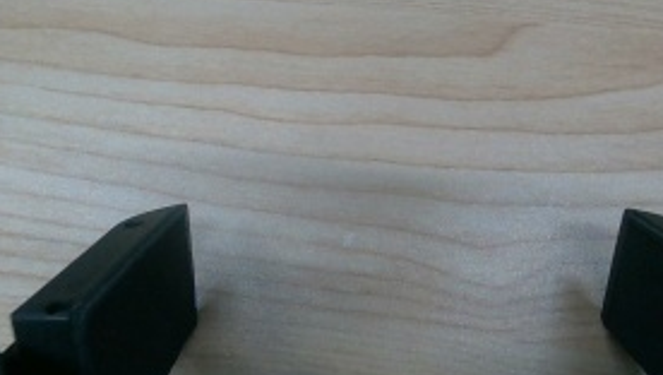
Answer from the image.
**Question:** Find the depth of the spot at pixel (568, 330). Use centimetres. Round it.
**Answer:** I'd estimate 10cm.

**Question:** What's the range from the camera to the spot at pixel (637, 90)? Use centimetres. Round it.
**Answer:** Approximately 13cm.

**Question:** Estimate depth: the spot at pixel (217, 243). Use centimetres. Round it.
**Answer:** The camera is 11cm from the spot at pixel (217, 243).

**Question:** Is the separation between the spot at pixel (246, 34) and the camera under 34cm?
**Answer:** Yes.

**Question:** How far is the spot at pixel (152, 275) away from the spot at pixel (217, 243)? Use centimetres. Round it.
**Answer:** I get 4cm.

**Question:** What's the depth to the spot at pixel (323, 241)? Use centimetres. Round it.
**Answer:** It's about 11cm away.

